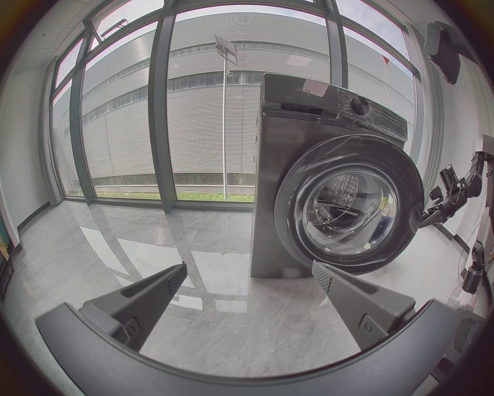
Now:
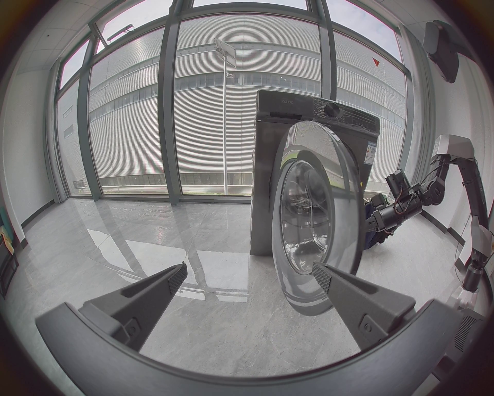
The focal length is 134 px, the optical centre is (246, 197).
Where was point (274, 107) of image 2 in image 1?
[286, 96]
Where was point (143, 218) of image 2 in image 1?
[134, 226]
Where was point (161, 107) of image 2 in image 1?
[152, 106]
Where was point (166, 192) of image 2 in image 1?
[159, 196]
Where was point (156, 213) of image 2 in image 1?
[148, 220]
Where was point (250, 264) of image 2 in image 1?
[251, 286]
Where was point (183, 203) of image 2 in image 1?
[178, 209]
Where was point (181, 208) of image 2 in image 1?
[175, 215]
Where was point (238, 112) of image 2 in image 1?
[238, 111]
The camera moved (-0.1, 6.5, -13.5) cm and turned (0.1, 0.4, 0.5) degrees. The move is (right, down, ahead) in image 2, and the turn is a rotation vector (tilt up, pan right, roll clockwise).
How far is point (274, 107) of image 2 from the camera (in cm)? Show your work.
In image 1: (286, 96)
Lens distortion: too large to triangulate
Estimated depth: about 42.5 cm
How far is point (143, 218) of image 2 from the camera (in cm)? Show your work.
In image 1: (134, 226)
Lens distortion: too large to triangulate
Estimated depth: about 108.1 cm
